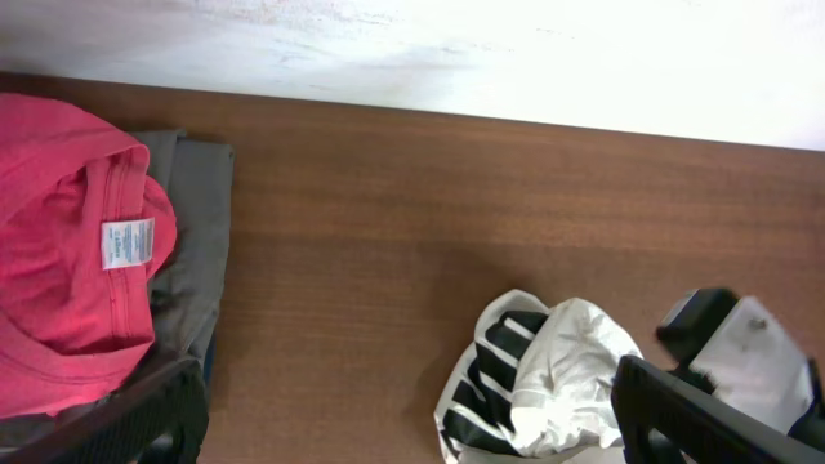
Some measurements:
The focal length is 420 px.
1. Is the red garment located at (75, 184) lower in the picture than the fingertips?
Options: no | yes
no
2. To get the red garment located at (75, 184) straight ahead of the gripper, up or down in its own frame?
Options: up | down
down
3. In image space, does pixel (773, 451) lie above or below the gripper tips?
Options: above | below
below
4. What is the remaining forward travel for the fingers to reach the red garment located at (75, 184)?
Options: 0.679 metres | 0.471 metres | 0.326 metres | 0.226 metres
0.226 metres
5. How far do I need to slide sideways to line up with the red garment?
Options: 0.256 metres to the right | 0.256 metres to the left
0.256 metres to the left
